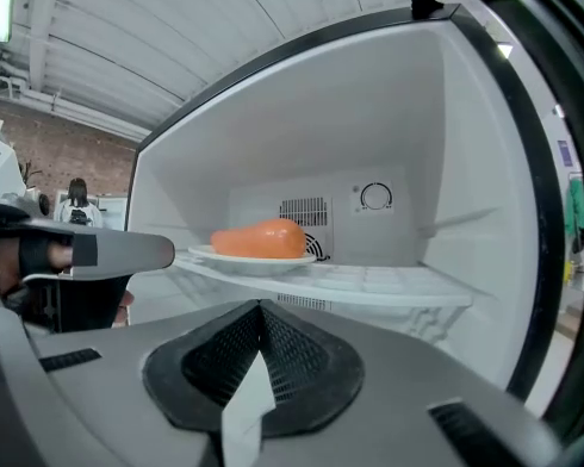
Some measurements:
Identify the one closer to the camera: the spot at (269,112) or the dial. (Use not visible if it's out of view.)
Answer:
the spot at (269,112)
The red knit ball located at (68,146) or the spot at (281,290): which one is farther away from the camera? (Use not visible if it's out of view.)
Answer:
not visible
